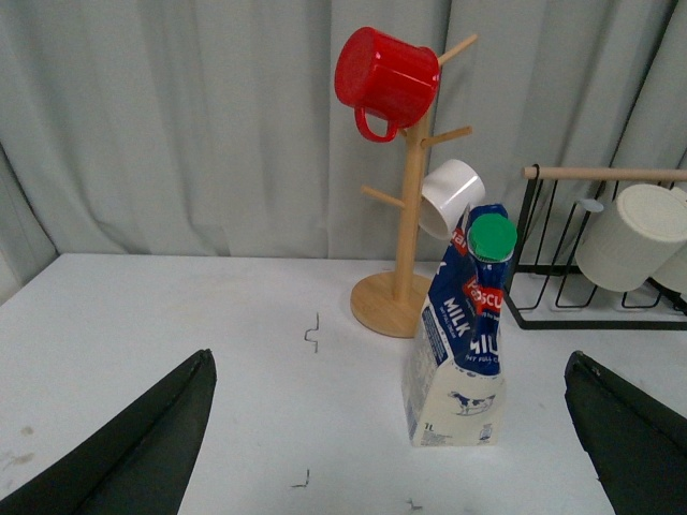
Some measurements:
Compute the x-y correction (tool frame, no approach) needed to point the gripper at the cup at column 384, row 75. (Unit: metres)
0.026 metres right, 0.028 metres up.

How far off is the milk carton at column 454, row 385 from the fingertips in each gripper direction? (Unit: metres)
0.074 metres right, 0.167 metres down, 0.152 metres forward.

Does aligning the hand with the green cap involve moving right? (Y/N)
Y.

Find: distance between gripper tips and the small white mug at column 640, row 231. (Unit: metres)
0.421 metres.

Would the cup at column 384, row 75 remain out ahead of the end effector after it moves 0.2 metres forward? (Y/N)
Y.

